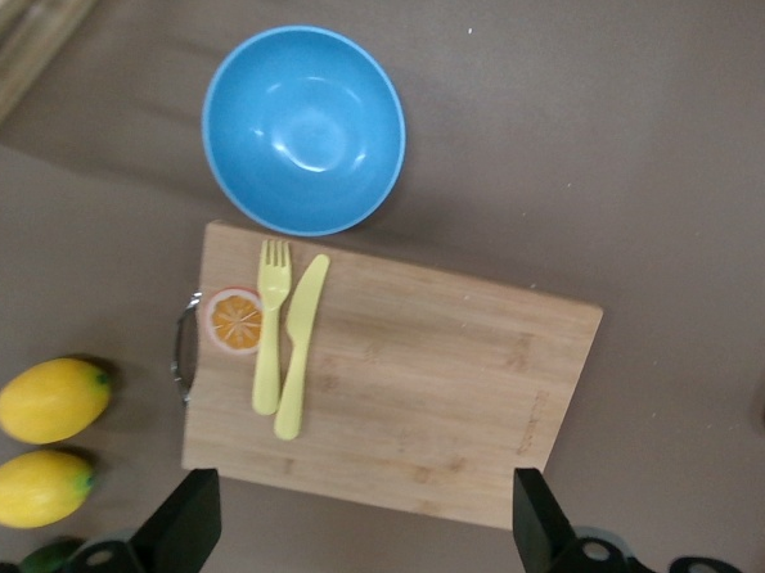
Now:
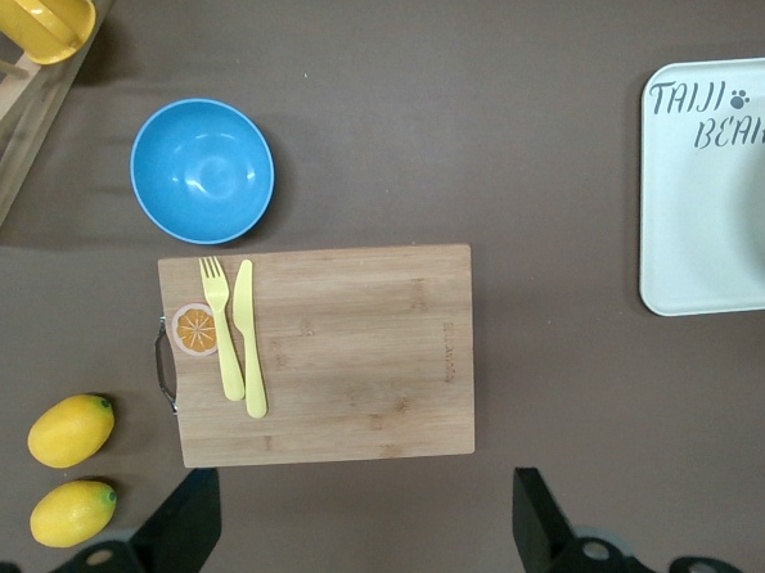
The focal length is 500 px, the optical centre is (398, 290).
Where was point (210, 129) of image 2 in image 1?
[326, 73]
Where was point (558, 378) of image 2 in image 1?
[639, 476]
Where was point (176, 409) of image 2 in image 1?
[188, 402]
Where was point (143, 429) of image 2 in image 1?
[141, 411]
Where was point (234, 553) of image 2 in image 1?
[216, 561]
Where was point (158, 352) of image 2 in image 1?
[181, 331]
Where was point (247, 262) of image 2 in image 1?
[323, 258]
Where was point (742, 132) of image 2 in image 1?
out of view
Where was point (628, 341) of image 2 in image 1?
[732, 458]
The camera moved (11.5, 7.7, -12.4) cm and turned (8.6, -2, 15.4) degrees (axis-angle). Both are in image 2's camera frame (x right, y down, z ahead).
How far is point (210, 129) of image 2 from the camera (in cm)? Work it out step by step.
In image 1: (326, 73)
Lens distortion: small
With the camera's turn undone = (326, 73) rotated by (-8.6, 2, -15.4) degrees = (304, 180)
Parallax in x = 304 - 210 = 94 px
Pixels from centre = 304 - 398 = -94 px
Depth = (focal length * move right - pixels from centre * move ahead) / parallax = (500 * 11.5 - (-94) * (-12.4)) / 94 = (5750 - 1165.6) / 94 = 4584.4 / 94 = 48.8 cm
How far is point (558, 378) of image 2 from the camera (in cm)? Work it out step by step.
In image 1: (639, 476)
Lens distortion: small
With the camera's turn undone = (639, 476) rotated by (-8.6, 2, -15.4) degrees = (731, 489)
Parallax in x = 731 - 558 = 173 px
Pixels from centre = 731 - 398 = 333 px
Depth = (focal length * move right - pixels from centre * move ahead) / parallax = (500 * 11.5 - 333 * (-12.4)) / 173 = (5750 - (-4129.2)) / 173 = 9879.2 / 173 = 57.1 cm
